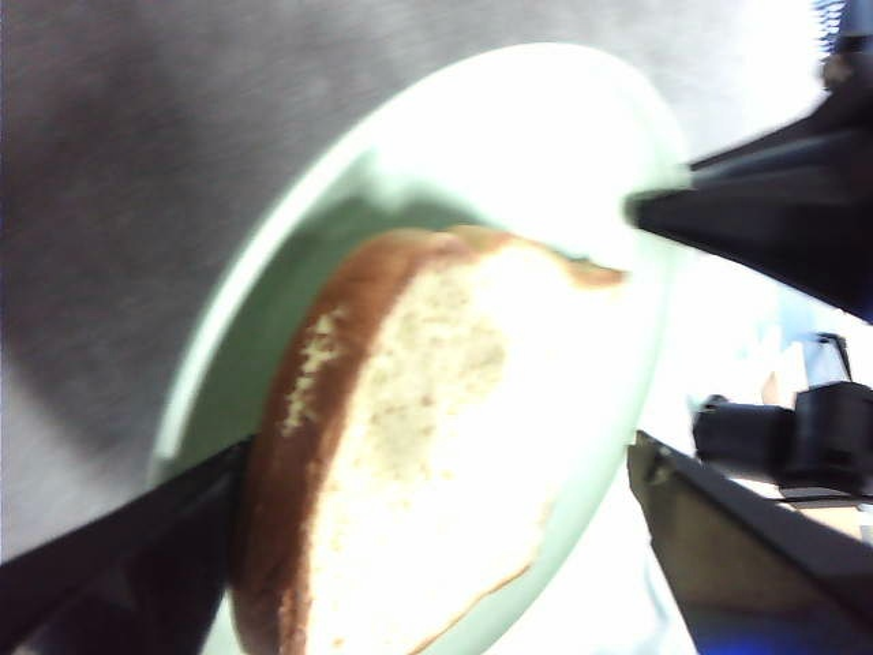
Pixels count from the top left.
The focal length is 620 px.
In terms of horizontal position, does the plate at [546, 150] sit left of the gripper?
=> no
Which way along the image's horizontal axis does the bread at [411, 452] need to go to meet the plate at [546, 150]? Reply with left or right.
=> right
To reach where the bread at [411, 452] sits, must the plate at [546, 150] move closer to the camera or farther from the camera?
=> closer
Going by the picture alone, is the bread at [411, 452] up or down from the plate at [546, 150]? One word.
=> down
